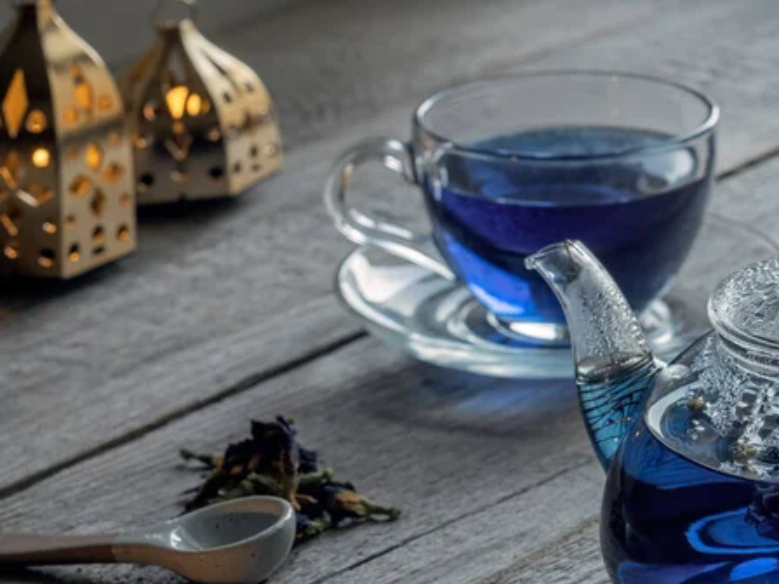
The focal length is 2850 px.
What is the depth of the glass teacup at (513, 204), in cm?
102.0
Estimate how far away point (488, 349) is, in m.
1.05
